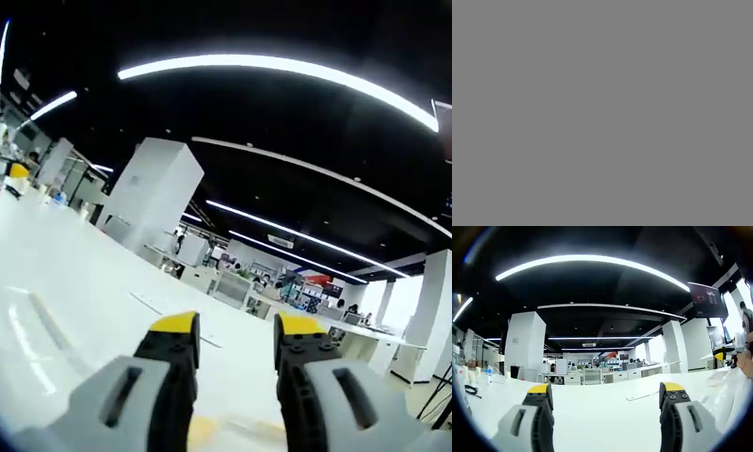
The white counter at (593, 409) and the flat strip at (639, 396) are 26 centimetres apart.
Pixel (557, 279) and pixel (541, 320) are 168 centimetres apart.
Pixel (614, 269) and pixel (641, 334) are 436 centimetres apart.
